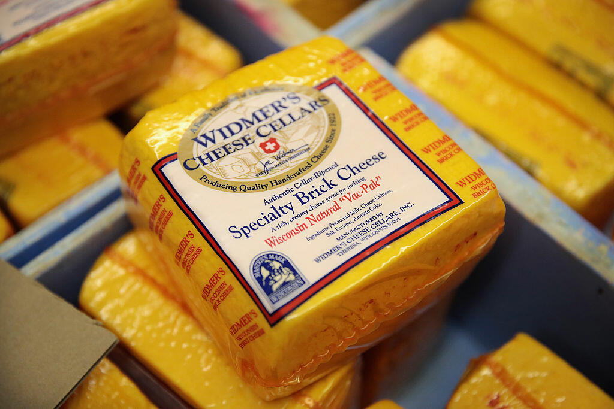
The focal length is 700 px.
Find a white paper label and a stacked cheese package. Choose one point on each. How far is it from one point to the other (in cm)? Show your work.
White paper label: at (297, 188), depth ≈ 28.6 cm
Stacked cheese package: at (307, 209), depth ≈ 28.1 cm
Gap across the image ≈ 0.9 cm
Depth gap = 28.6 - 28.1 = 0.5 cm
Distance = √(gap across the image² + depth gap²) = √(0.9² + 0.5²) = 1.0 cm
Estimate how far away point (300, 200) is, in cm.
28.3
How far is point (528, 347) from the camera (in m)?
0.32
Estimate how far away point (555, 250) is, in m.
0.34
